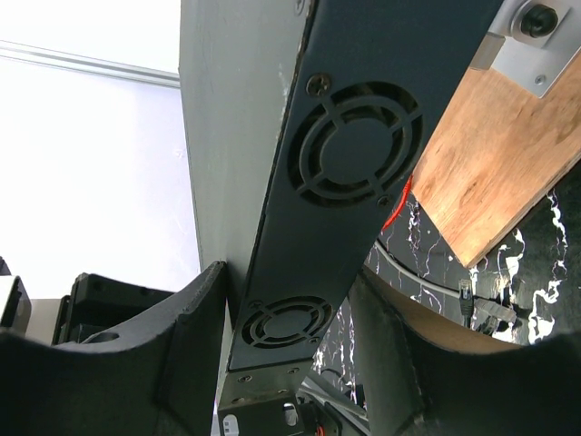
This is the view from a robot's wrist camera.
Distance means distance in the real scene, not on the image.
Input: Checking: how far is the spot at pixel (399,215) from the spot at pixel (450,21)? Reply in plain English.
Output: The distance is about 18.2 inches.
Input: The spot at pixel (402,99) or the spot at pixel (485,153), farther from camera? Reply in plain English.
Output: It would be the spot at pixel (485,153).
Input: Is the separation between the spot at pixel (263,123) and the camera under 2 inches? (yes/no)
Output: no
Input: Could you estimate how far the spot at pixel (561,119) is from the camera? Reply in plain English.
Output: The camera is 11.9 inches from the spot at pixel (561,119).
